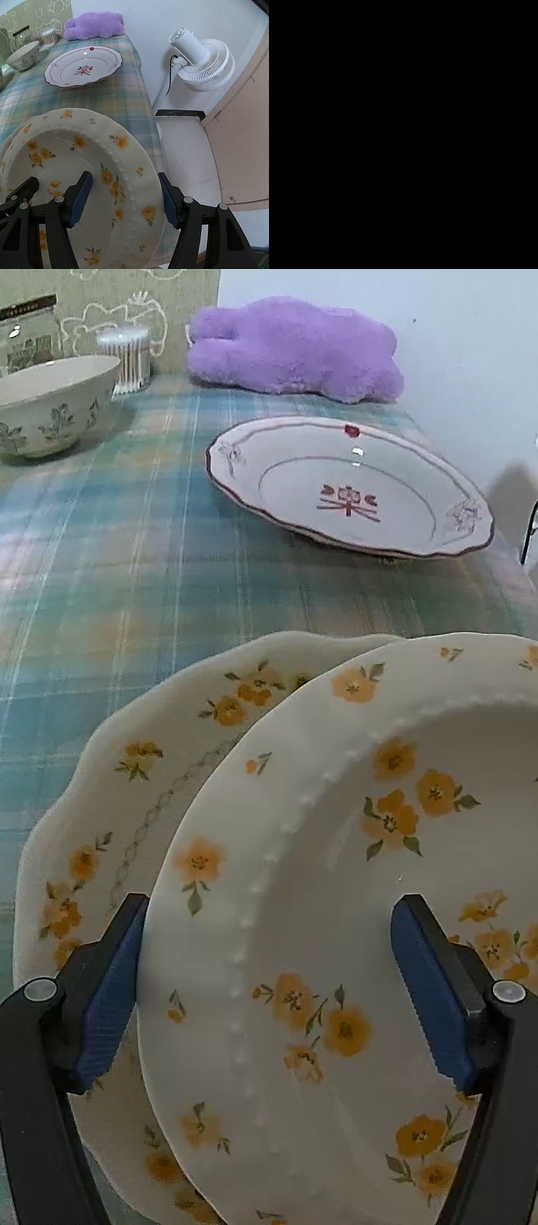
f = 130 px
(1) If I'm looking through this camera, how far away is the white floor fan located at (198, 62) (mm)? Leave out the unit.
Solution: 395
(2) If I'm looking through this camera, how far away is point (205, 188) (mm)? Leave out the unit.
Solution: 885
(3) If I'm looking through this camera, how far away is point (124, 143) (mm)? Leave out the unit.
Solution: 103
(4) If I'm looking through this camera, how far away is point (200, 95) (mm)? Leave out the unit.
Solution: 895
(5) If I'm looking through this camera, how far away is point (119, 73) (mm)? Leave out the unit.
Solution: 261
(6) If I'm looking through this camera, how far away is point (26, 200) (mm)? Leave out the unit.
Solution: 73
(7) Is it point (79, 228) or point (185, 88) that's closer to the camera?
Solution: point (79, 228)
